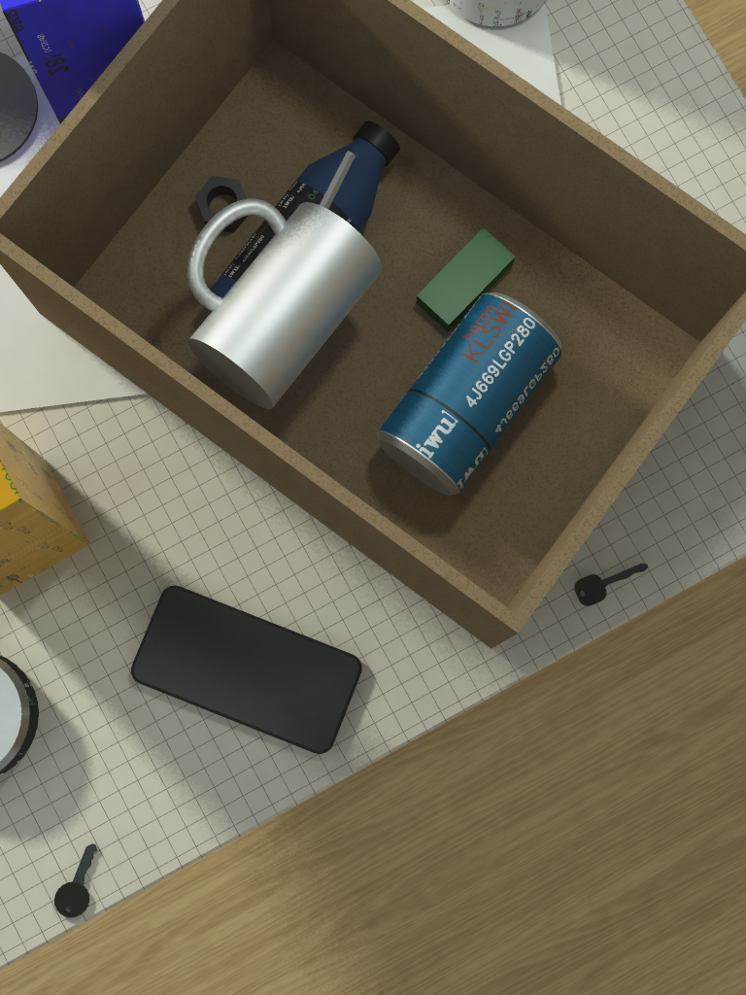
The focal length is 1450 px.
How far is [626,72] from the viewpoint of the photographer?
1.017m

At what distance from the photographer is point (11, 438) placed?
2.841 ft

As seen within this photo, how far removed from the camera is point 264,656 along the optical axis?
946 mm

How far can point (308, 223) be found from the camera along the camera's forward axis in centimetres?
88.1

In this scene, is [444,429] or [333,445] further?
[333,445]

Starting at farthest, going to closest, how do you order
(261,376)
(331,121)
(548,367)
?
(331,121)
(548,367)
(261,376)

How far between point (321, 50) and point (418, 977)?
0.968 metres

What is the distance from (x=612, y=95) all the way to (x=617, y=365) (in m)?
0.196

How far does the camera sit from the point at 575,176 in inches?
34.72

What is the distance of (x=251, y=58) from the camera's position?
100.0 centimetres

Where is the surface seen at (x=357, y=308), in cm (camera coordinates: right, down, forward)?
(-1.0, -12.9, 98.5)

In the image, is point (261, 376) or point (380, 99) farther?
point (380, 99)

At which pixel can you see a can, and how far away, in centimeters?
(470, 393), 90.9 centimeters

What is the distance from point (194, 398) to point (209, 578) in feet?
0.579

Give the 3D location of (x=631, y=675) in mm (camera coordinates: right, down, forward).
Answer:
(279, 192, 1559)

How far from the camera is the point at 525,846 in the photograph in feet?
5.024

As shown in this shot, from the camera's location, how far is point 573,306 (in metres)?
0.986

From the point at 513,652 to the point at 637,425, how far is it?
0.174 metres

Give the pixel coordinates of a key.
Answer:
(76, 888)
